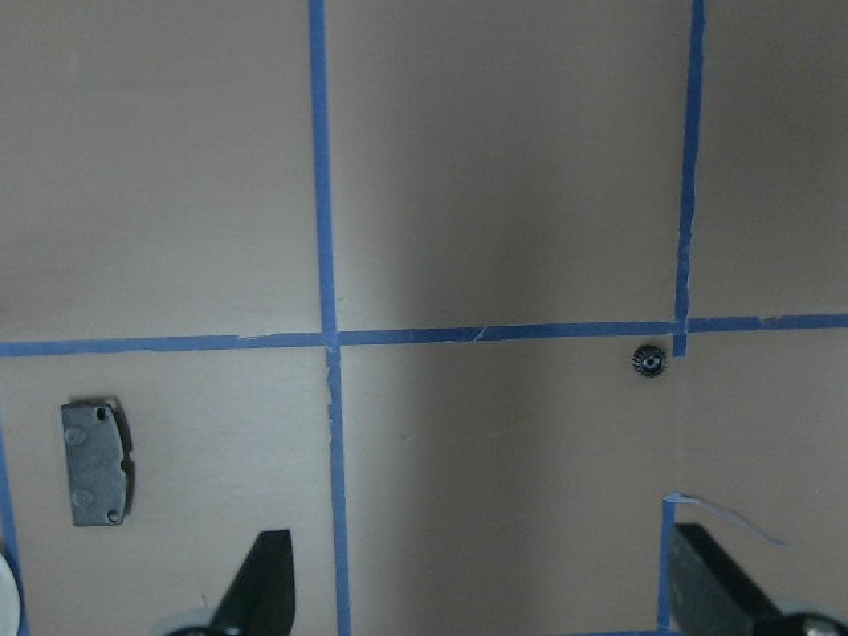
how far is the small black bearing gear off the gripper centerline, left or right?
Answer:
Just about 139 millimetres right.
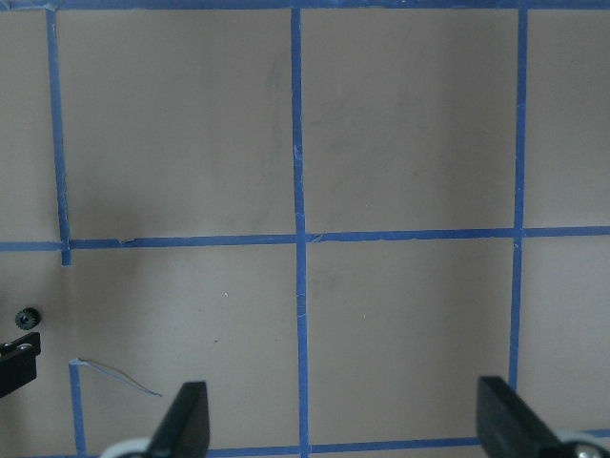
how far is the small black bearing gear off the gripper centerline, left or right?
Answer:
Just about 303 millimetres left.
